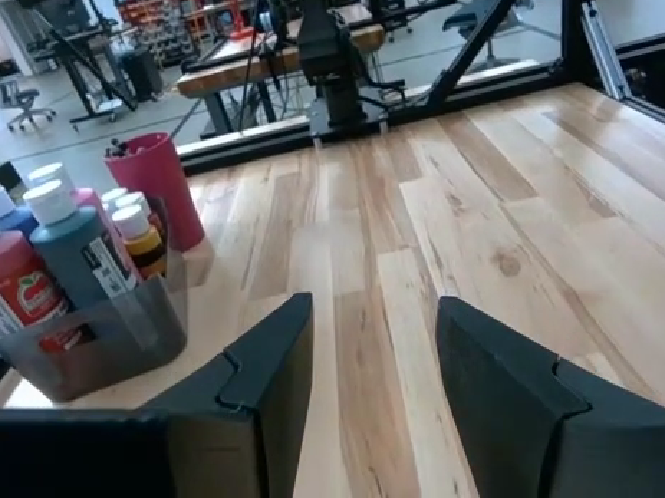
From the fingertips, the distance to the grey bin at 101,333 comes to 319 millimeters.
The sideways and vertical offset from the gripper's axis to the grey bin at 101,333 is 191 millimeters left and 133 millimeters down.
